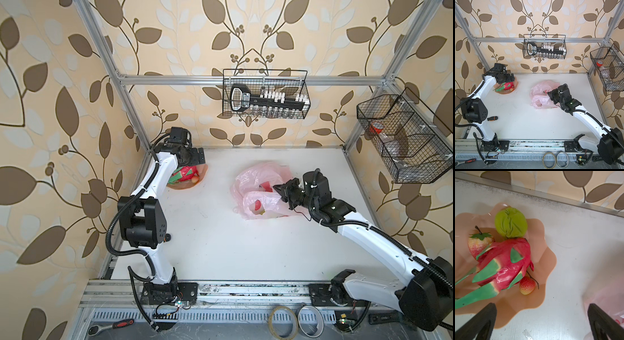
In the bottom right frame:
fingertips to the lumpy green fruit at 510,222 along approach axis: 5.5 inches
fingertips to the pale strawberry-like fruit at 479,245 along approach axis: 5.0 inches
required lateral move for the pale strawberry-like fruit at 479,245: left
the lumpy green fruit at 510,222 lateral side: left
